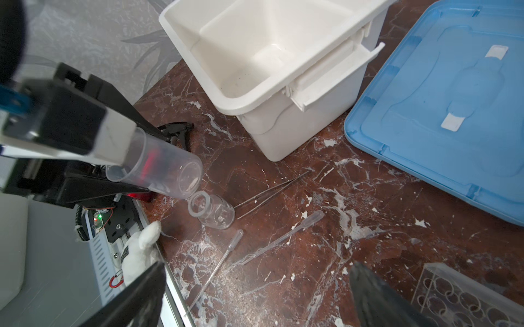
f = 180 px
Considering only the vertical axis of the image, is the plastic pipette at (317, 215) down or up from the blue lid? down
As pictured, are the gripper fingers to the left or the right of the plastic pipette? left
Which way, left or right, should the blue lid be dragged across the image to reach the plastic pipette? left
